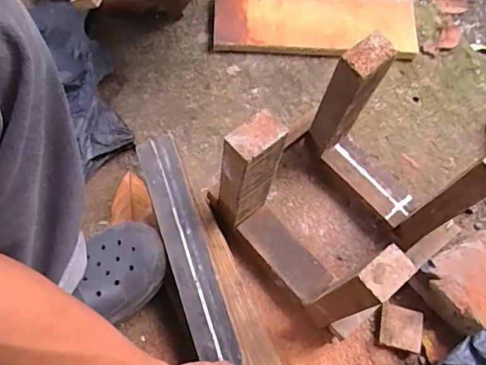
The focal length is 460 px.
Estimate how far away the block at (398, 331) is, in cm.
66.1
